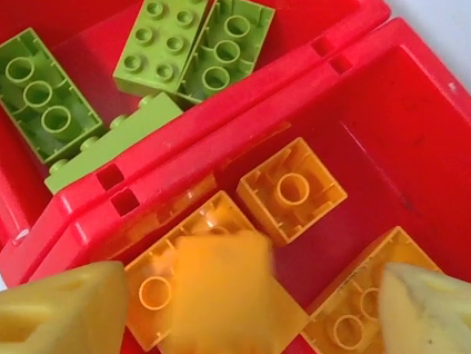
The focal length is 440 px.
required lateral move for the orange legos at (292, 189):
right
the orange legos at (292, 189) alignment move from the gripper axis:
right: 0.017 metres, down: 0.034 metres
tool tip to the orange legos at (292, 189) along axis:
0.085 metres
